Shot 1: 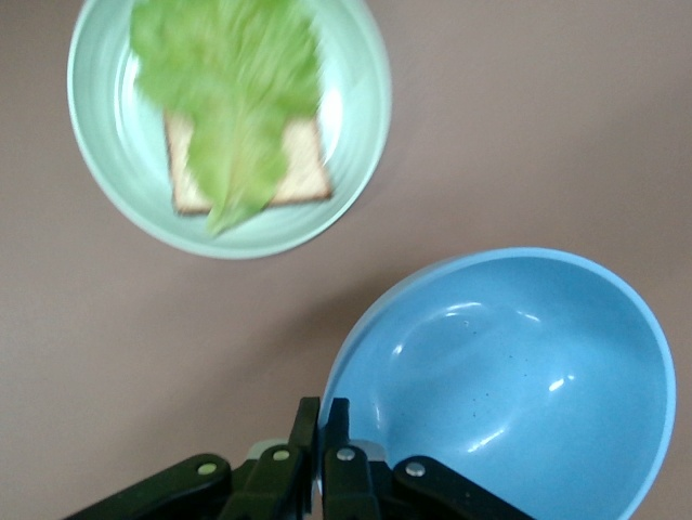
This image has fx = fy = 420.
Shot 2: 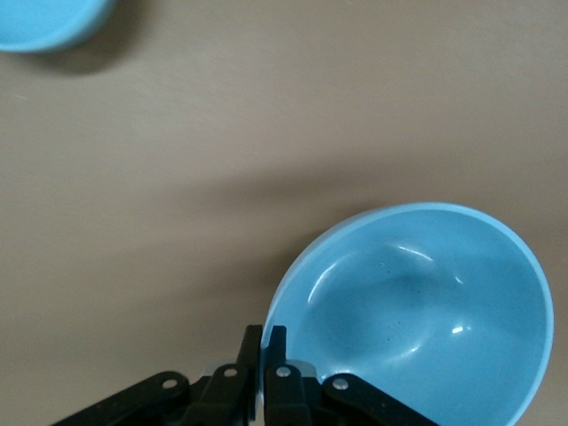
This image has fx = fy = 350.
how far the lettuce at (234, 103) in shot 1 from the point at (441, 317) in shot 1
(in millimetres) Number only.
183
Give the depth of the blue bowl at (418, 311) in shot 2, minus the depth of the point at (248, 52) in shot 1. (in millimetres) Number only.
-81
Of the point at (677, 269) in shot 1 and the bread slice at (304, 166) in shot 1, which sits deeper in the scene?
point at (677, 269) in shot 1
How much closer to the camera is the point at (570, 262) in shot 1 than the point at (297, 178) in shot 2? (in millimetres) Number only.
175
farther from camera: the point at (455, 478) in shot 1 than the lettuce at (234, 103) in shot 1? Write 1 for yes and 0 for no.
0
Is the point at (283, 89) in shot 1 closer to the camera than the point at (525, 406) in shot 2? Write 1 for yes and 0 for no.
0
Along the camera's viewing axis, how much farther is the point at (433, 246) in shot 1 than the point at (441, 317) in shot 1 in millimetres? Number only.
142
